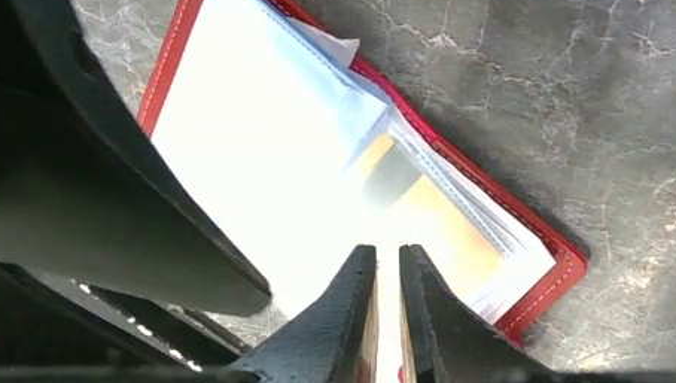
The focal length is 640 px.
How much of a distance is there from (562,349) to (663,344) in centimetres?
3.1

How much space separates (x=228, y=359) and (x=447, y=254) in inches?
5.92

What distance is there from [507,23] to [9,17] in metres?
0.119

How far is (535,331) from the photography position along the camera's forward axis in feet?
0.669

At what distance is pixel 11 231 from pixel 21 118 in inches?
1.44

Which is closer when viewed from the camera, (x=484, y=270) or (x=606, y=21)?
(x=606, y=21)

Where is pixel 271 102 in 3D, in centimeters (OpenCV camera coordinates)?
(-2.1, -2.9, 21.4)

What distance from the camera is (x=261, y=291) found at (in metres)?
0.163

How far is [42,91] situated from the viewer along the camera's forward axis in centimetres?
11.6

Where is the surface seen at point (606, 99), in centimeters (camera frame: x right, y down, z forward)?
(7.1, -2.4, 16.3)

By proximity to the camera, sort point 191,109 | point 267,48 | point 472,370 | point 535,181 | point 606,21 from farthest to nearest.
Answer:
1. point 191,109
2. point 267,48
3. point 535,181
4. point 606,21
5. point 472,370

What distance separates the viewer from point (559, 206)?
0.599 feet

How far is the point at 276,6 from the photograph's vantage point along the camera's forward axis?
20.4cm

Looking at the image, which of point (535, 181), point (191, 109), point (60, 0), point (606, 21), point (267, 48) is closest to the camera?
point (60, 0)

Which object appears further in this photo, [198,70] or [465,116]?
[198,70]

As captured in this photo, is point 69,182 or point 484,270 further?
point 484,270

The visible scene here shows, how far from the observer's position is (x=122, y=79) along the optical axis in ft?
0.867

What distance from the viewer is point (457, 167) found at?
18.8 cm

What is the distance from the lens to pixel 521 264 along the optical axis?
18.7 cm

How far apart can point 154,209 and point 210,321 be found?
0.171 m

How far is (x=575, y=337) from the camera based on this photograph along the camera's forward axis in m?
0.196

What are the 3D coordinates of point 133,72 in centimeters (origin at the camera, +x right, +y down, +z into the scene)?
(-8.0, -4.7, 25.9)

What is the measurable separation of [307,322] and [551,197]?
0.111 m
